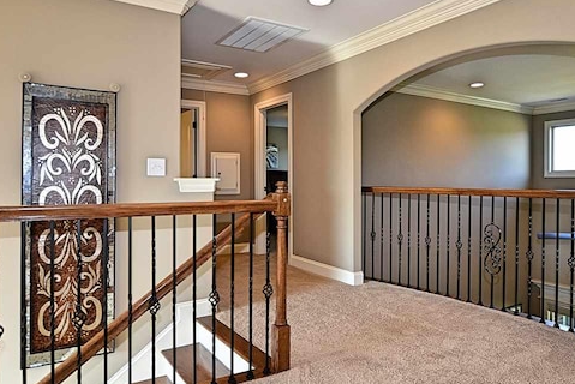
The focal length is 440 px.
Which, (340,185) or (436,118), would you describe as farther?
(436,118)

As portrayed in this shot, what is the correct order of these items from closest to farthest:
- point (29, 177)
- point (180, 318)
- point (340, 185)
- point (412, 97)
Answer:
point (29, 177) < point (180, 318) < point (340, 185) < point (412, 97)

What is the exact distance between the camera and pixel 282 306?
2.35 metres

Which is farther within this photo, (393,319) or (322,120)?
(322,120)

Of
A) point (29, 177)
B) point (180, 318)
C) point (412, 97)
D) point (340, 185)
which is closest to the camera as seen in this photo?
point (29, 177)

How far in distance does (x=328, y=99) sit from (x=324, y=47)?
54cm

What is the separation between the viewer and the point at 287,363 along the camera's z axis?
238 centimetres

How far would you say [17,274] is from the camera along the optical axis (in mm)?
2767

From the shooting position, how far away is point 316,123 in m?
4.88

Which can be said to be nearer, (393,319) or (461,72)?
(393,319)

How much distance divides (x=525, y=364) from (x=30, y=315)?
9.80 feet

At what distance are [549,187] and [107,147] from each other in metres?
7.35

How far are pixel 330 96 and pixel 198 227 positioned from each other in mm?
2018

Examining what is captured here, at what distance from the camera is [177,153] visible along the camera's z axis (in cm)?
333

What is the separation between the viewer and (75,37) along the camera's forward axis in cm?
294

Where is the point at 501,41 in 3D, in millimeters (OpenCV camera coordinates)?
(1467, -1034, 2931)

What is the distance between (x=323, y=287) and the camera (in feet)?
14.1

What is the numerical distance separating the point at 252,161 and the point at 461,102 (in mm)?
3297

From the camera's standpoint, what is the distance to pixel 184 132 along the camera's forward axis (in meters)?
6.03

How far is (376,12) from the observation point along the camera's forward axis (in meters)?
3.48

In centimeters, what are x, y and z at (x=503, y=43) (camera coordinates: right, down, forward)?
(148, -102, 293)

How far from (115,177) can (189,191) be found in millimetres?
538
